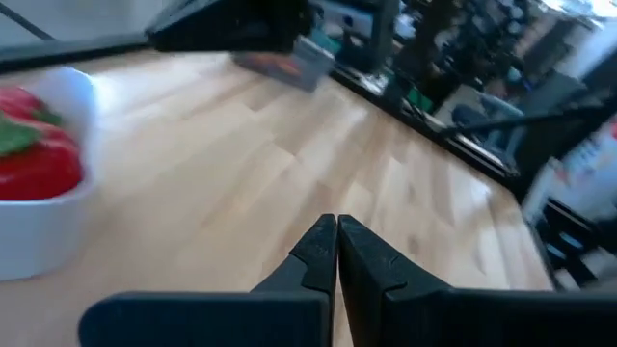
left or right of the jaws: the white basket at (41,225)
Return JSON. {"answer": "left"}
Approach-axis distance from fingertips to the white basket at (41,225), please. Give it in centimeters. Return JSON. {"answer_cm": 5.7}
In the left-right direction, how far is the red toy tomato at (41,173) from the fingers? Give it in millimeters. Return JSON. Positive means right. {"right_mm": -160}
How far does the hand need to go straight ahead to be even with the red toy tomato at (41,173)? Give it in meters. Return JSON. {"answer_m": 0.065}
